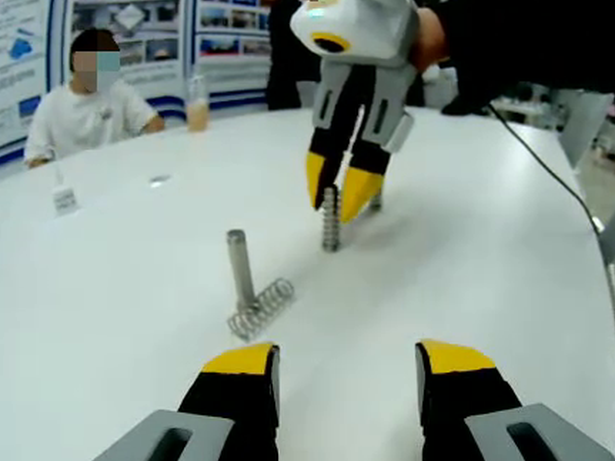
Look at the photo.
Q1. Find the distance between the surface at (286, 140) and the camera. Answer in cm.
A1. approximately 68.0 centimeters

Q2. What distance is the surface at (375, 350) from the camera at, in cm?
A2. approximately 16.5 centimeters

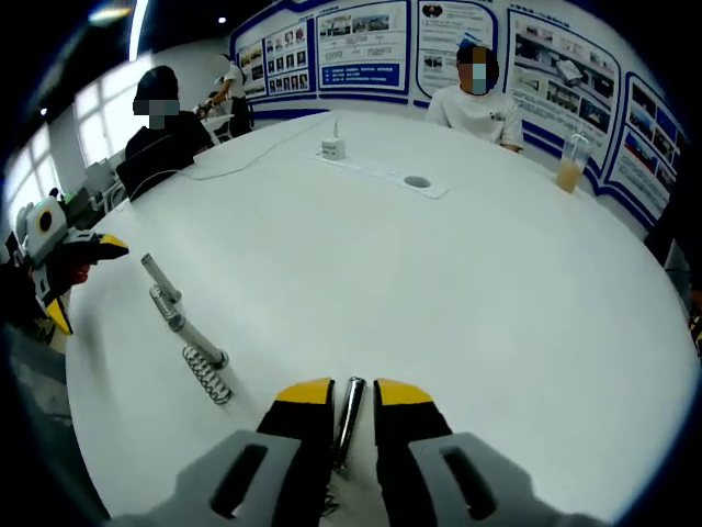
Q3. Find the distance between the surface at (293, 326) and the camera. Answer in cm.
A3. approximately 16.6 centimeters

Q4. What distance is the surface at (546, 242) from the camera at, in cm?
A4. approximately 24.0 centimeters

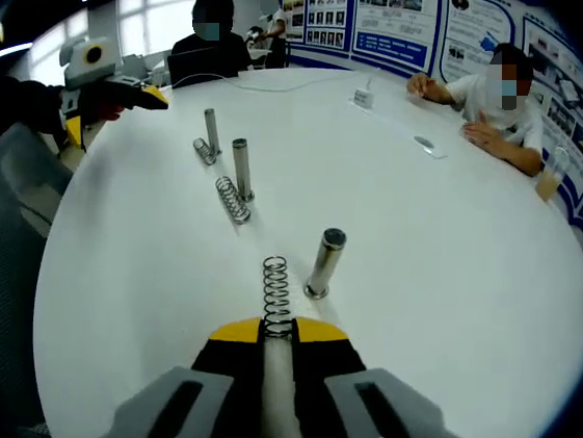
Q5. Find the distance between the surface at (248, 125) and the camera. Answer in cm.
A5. approximately 31.1 centimeters

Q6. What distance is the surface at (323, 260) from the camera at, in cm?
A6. approximately 10.8 centimeters

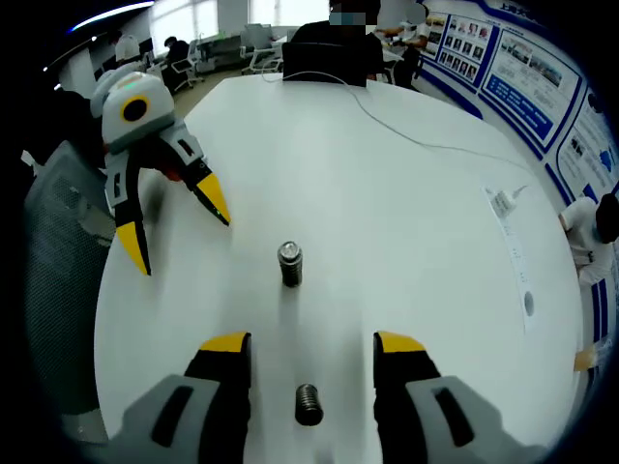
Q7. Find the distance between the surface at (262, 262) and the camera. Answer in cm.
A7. approximately 17.7 centimeters

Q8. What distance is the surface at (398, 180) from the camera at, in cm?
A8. approximately 24.3 centimeters

